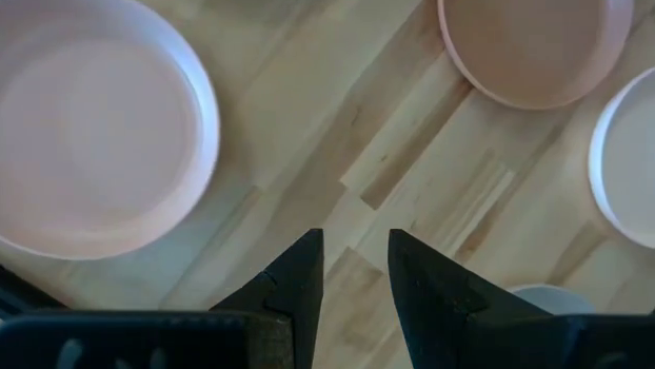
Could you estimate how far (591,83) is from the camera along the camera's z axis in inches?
12.38

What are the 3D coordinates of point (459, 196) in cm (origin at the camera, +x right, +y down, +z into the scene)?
(12.5, 1.2, 32.2)

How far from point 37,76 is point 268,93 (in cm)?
17.5

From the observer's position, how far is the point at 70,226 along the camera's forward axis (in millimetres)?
272

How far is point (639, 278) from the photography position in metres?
0.361

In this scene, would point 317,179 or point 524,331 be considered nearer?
point 524,331

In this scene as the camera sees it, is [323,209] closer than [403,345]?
Yes

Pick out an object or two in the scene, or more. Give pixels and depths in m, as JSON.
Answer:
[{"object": "pink plate", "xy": [95, 130], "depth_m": 0.269}]

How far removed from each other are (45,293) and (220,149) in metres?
0.183

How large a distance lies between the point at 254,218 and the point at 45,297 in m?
0.176

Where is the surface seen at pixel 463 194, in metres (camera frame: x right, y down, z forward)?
(0.129, 0.010, 0.323)

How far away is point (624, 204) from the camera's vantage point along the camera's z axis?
34.7 centimetres

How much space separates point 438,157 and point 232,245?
7.94 inches

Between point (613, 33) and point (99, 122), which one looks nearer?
point (99, 122)

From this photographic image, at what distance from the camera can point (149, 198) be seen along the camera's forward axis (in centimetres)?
28.0

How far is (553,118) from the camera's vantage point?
12.99 inches

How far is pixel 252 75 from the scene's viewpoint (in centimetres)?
28.4

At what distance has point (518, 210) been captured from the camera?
333mm
